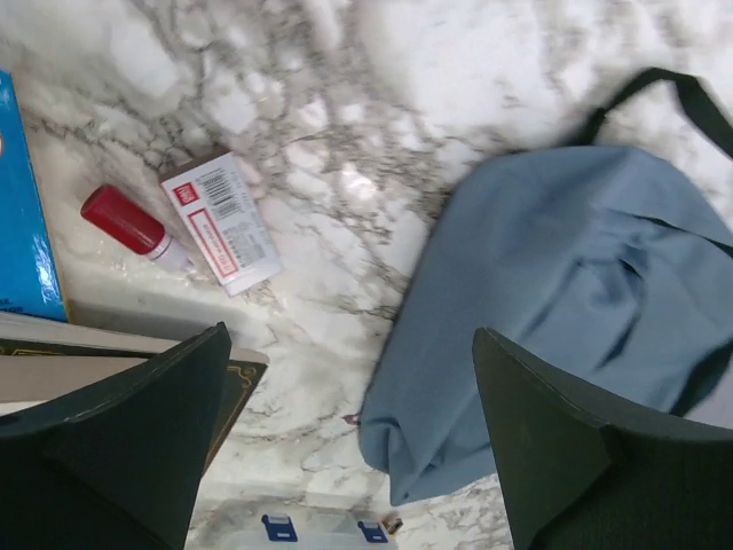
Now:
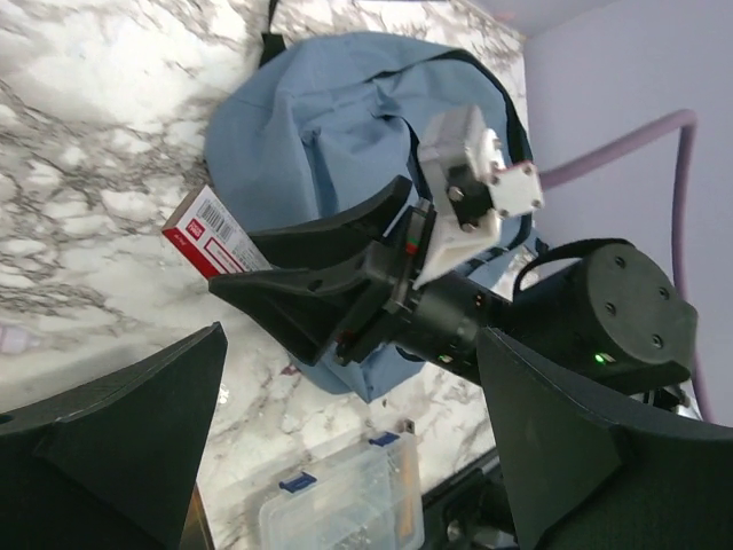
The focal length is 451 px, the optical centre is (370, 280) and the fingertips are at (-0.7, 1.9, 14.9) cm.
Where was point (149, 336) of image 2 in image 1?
[271, 319]
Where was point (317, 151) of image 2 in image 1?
[564, 279]
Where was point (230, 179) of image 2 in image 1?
[464, 238]
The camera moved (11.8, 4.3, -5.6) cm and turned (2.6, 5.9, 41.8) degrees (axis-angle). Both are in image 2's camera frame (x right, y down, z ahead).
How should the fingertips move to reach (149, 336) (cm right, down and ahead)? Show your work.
Match in image 1: (271, 319)
Lens distortion: small
Corrected for the turn = (271, 319) rotated by (-2.6, -5.9, -41.8) degrees = (285, 414)
Disparity in x = 285 - 149 = 136 px
Pixels from centre = 285 - 370 = -85 px
Depth = (focal length * move right - pixels from centre * move ahead) / disparity = (451 * 11.8 - (-85) * (-5.6)) / 136 = (5321.8 - 476) / 136 = 4845.8 / 136 = 35.6 cm
Right of the camera: about -17.6 cm
Down from the camera: about 4.4 cm
From the fingertips = (right, down, depth) - fingertips = (-17.6, 4.4, 35.6) - (-0.7, 1.9, 14.9) = (-16.9, 2.5, 20.7) cm
If I closed now, would that point be between the fingertips? no
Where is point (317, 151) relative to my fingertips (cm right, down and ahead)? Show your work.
Match in image 1: (564, 279)
Lens distortion: small
Corrected for the turn = (564, 279) rotated by (-2.6, -5.9, -41.8) degrees = (474, 189)
Disparity in x = 474 - 317 = 157 px
Pixels from centre = 474 - 370 = 104 px
Depth = (focal length * move right - pixels from centre * move ahead) / disparity = (451 * 11.8 - 104 * (-5.6)) / 157 = (5321.8 - (-582.4)) / 157 = 5904.2 / 157 = 37.6 cm
Right of the camera = (x - centre x) * depth / focal length = (317 - 370) * 37.6 / 451 = -4.4 cm
Down from the camera = (y - centre y) * depth / focal length = (151 - 280) * 37.6 / 451 = -10.8 cm
From the fingertips = (right, down, depth) - fingertips = (-4.4, -10.8, 37.6) - (-0.7, 1.9, 14.9) = (-3.7, -12.7, 22.7) cm
If I closed now, would that point be between the fingertips? no
